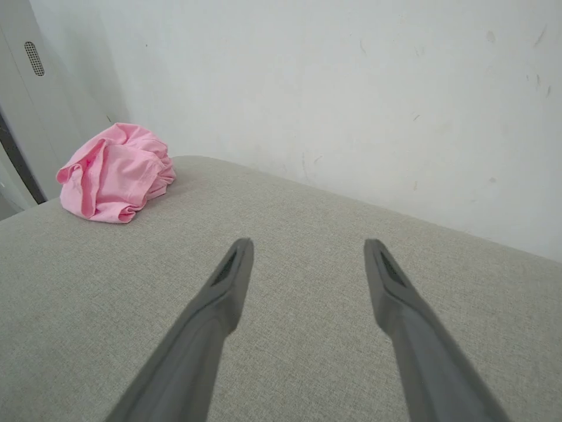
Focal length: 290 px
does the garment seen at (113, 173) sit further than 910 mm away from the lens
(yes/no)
No.
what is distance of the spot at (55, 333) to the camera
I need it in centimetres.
27.8 cm.
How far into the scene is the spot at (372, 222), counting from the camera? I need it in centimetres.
41.0 cm.
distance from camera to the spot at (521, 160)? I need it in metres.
0.420 m.
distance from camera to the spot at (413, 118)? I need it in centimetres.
49.5 cm.
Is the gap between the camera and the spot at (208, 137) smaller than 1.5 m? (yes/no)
Yes.
